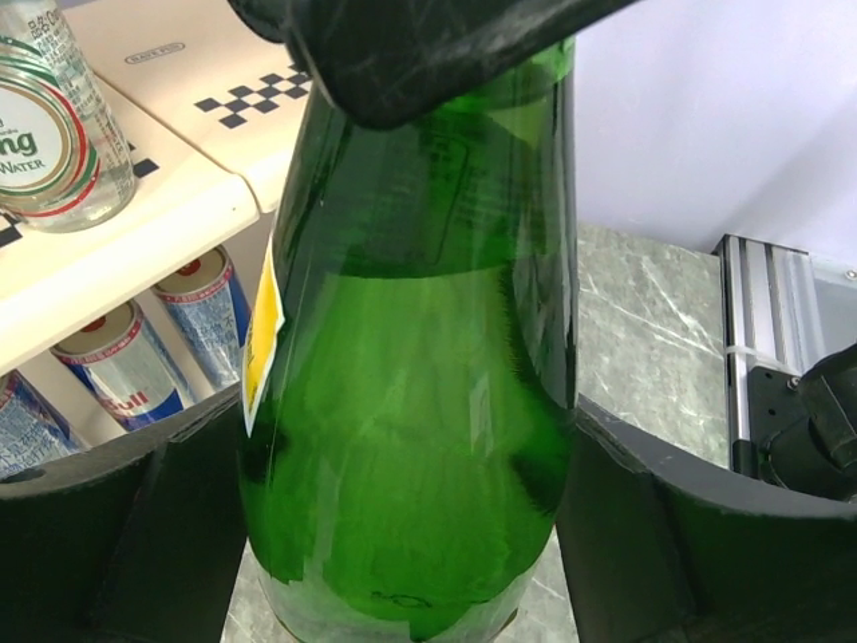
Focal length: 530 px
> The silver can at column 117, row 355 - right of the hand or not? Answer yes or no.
no
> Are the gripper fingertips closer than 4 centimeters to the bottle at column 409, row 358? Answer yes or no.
no
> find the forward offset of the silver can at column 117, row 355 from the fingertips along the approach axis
3.7 inches forward.
